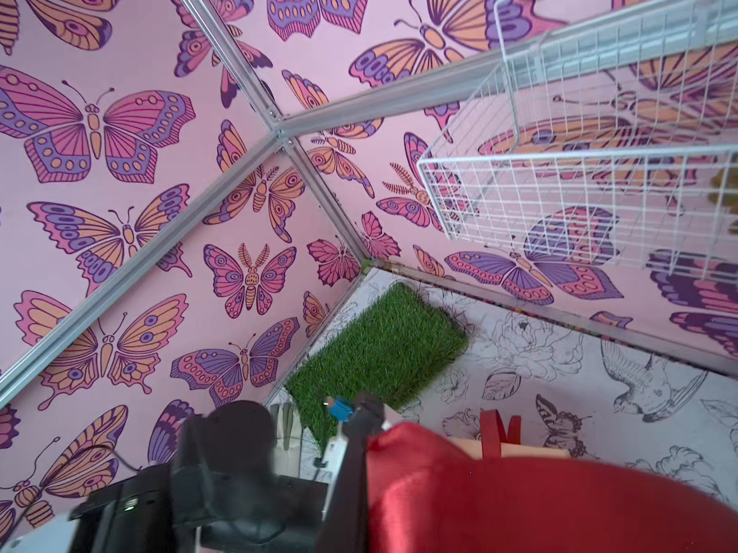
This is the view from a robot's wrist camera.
<question>Give me the direct distance from the spot at pixel [290, 70] to the spot at pixel [499, 265]. (in centimetres) A rough figure will do.</question>
<answer>51 cm</answer>
<question>Give me the direct distance from the spot at pixel [562, 417] to the spot at pixel [624, 369]. (in centimetres) A rough figure will do.</question>
<answer>11 cm</answer>
<question>Give me the direct distance from the spot at pixel [618, 122] to the spot at pixel [243, 161]. (in centimetres) A rough figure will do.</question>
<answer>62 cm</answer>
<question>Camera-to-spot at pixel [618, 122] range? (in centimetres) A rough figure will do.</question>
<answer>31 cm</answer>
<question>Let me know whether the spot at pixel [453, 52] is farther from the camera than 61 cm. Yes or no?</question>
<answer>no</answer>
<question>Compute the depth of the spot at pixel [562, 417] in camera coordinates. (in centimetres) A rough figure will do.</question>
<answer>45 cm</answer>
<question>Report the depth value at the spot at pixel [624, 369]. (in centimetres) A rough figure will do.</question>
<answer>45 cm</answer>
